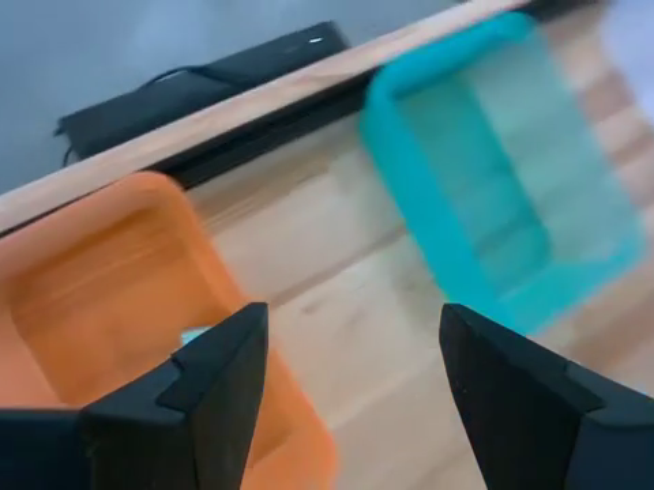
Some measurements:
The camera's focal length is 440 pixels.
- Does point (79,392) sit beyond the 20 centimeters mark from the camera?
- yes
- Does point (14,305) sit beyond the 40 centimeters mark from the camera?
- no
- Does point (398,311) sit beyond the 10 centimeters mark from the camera?
- yes
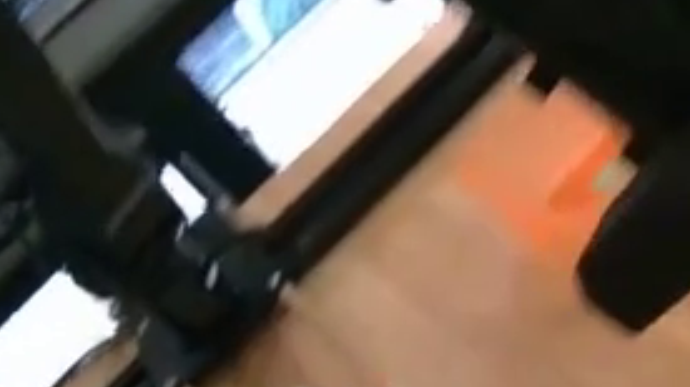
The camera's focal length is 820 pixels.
- Does point (510,350) sit beyond the 60 centimeters mark from the camera?
- no
- Does point (533,277) sit beyond the 100 centimeters mark from the camera?
- no
- Does point (365,214) sit beyond the 130 centimeters mark from the camera?
- no
